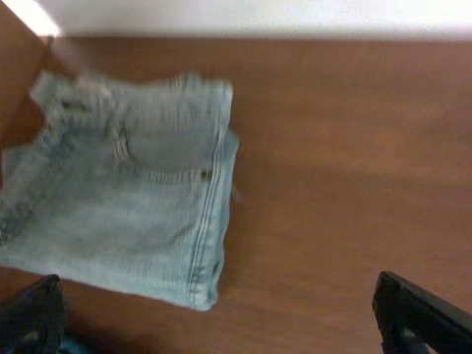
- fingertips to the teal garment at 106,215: 22.4 cm
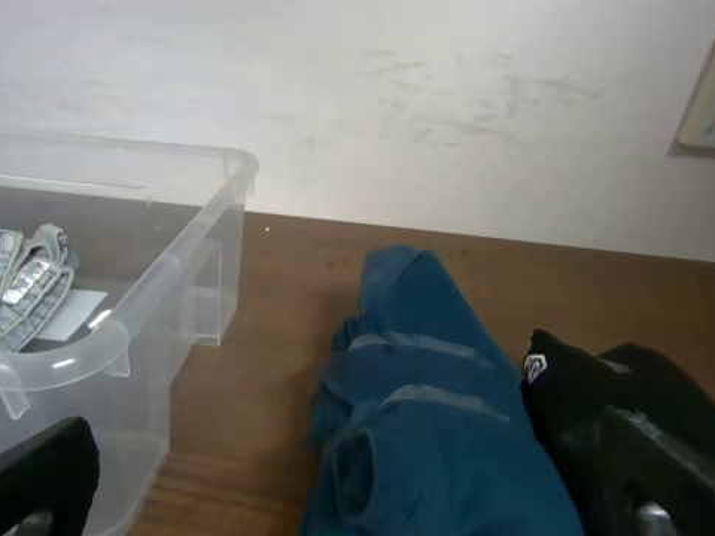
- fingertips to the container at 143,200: 37.7 cm
